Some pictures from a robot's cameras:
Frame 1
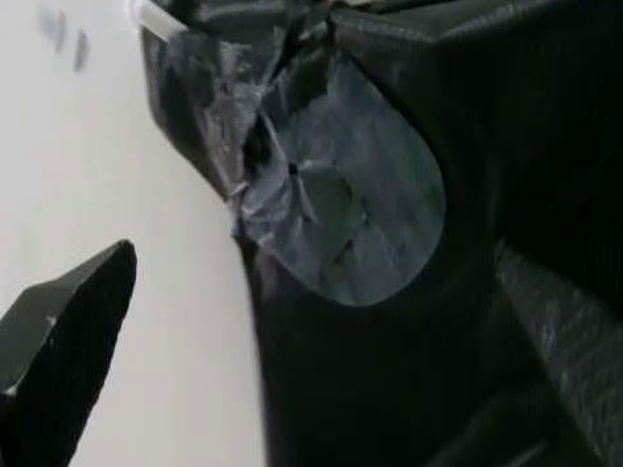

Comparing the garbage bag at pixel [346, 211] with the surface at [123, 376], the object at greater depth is the surface at [123, 376].
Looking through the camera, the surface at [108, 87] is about 198mm away.
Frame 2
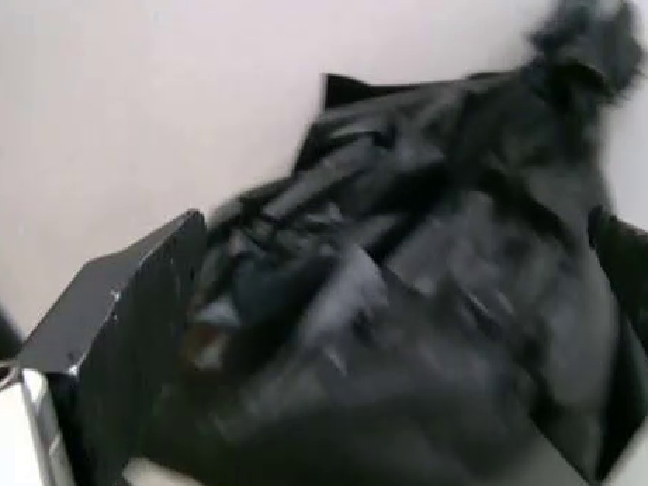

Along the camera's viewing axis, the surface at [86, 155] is 519mm out.
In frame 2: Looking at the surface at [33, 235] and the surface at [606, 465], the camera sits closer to the surface at [606, 465].
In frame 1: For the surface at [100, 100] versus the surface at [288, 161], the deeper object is the surface at [100, 100].
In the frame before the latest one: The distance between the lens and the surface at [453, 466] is 159mm.
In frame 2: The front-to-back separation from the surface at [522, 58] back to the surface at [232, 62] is 96mm.
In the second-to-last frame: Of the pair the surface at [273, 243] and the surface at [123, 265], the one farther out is the surface at [273, 243].
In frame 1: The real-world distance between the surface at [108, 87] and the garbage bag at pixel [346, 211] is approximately 137mm.
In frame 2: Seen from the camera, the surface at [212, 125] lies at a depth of 452mm.
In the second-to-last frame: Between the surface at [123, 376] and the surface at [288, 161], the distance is 202mm.
